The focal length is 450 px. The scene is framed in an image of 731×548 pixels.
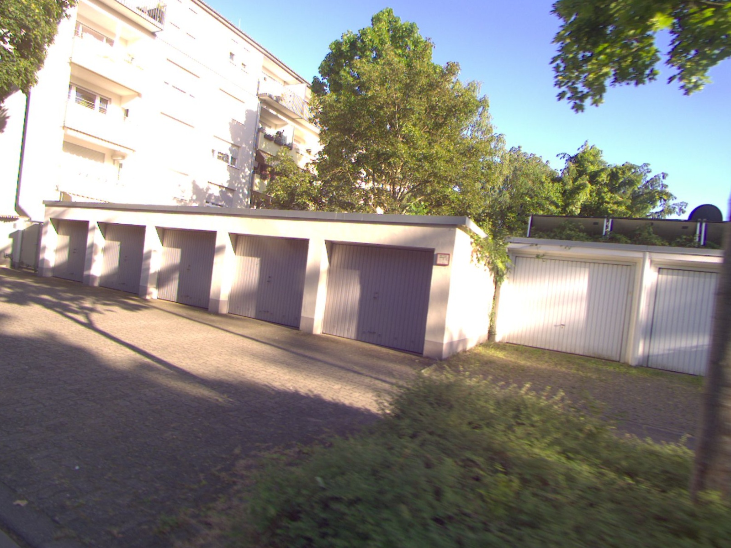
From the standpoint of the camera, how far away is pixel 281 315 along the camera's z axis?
1024cm

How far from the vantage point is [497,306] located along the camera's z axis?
11.1 m

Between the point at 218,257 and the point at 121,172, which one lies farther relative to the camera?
the point at 121,172

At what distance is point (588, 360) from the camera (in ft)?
32.0

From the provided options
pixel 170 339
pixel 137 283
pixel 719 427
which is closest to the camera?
pixel 719 427

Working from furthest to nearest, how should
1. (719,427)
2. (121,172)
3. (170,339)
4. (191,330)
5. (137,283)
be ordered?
(121,172) > (137,283) > (191,330) > (170,339) > (719,427)

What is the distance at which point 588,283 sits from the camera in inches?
410

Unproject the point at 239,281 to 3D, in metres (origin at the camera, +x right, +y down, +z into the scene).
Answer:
(-3.07, 0.18, 10.95)

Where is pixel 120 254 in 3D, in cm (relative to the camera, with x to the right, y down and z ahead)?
(-735, -56, 1347)

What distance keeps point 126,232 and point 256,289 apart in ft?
18.1

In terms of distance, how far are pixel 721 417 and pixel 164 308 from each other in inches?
430

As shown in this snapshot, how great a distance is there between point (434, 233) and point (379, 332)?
7.24 feet

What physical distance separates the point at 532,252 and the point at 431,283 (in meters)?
3.83

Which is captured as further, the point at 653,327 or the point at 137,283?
the point at 137,283

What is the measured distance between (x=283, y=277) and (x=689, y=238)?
355 inches

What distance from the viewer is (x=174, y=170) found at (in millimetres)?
25447

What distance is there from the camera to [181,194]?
2608cm

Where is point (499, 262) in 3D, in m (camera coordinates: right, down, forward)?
(2.88, -0.23, 9.75)

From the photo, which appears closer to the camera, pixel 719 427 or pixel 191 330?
pixel 719 427

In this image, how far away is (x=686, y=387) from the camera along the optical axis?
8.14m

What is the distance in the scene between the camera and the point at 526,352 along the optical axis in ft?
33.0

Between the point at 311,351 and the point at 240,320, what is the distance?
3.12 meters

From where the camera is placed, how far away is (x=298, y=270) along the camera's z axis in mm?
10061
